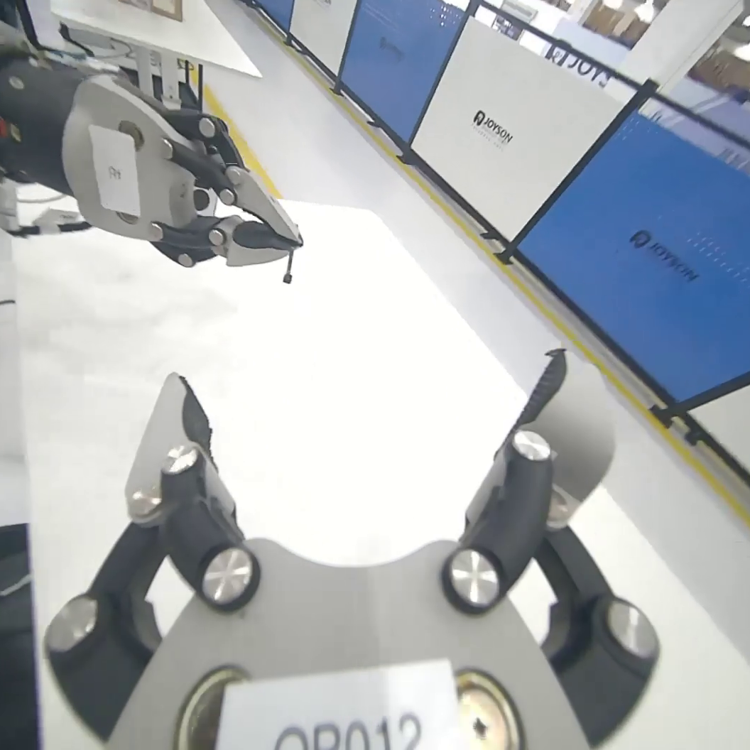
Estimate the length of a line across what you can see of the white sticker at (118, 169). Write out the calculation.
Actual span ≈ 2.6 cm
Edges: (95, 172), (136, 168)
Apparent span = √((136 − 95)² + (172 − 168)²) = 41 px
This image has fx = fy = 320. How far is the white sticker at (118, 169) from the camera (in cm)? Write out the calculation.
Distance from the camera = focal length × actual span / apparent span = 320 × 2.6 / 41 = 20.3 cm
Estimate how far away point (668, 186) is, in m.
1.711
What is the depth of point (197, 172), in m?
0.209
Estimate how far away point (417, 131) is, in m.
2.845
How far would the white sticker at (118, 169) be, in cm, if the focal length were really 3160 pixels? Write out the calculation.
Distance from the camera = focal length × actual span / apparent span = 3160 × 2.6 / 41 = 200.4 cm
